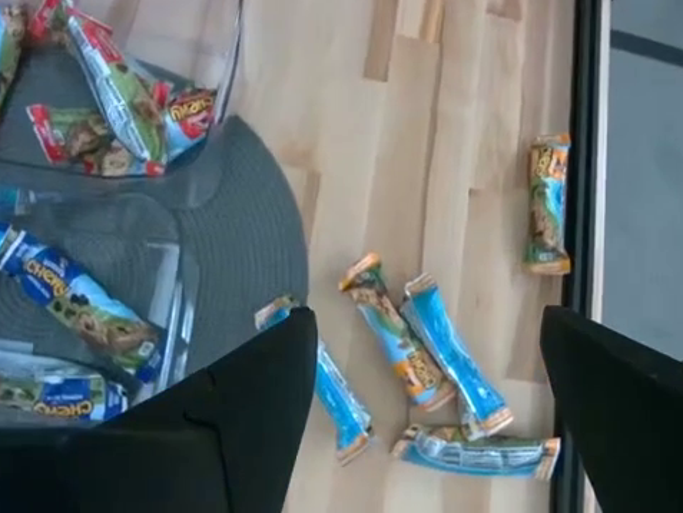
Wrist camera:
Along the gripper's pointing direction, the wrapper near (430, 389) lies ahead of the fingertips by 8.4 inches.
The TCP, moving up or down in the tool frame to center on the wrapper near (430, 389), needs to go 7.0 inches down.
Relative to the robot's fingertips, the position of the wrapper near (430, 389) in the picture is lower.
